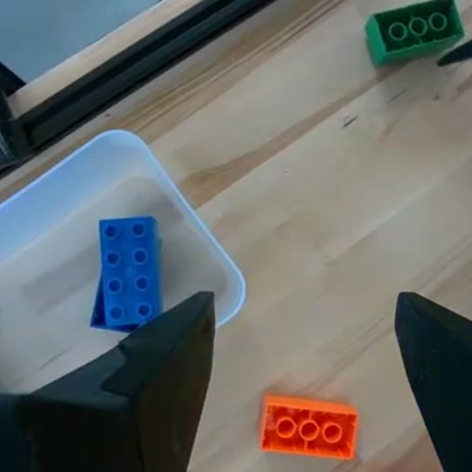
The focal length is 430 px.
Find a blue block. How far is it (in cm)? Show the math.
Position in the image: (130, 283)
Opposite edges: (102, 273), (159, 270)
Size in the image = √((159 - 102)² + (273 - 270)²) = 57 px
Real size ≈ 3.4 cm
Depth = focal length · real size / size in the image = 430 · 3.4 / 57 = 25.6 cm
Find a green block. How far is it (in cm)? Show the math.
Position in the image: (409, 32)
Opposite edges: (367, 41), (461, 21)
Size in the image = √((461 - 367)² + (41 - 21)²) = 96 px
Real size ≈ 6.8 cm
Depth = focal length · real size / size in the image = 430 · 6.8 / 96 = 30.5 cm
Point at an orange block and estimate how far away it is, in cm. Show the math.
Position in the image: (307, 426)
Opposite edges: (261, 422), (356, 432)
Size in the image = √((356 - 261)² + (432 - 422)²) = 96 px
Real size ≈ 6.5 cm
Depth = focal length · real size / size in the image = 430 · 6.5 / 96 = 29.1 cm
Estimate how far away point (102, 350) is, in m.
0.29
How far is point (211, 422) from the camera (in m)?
0.29
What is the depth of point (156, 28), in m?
0.29
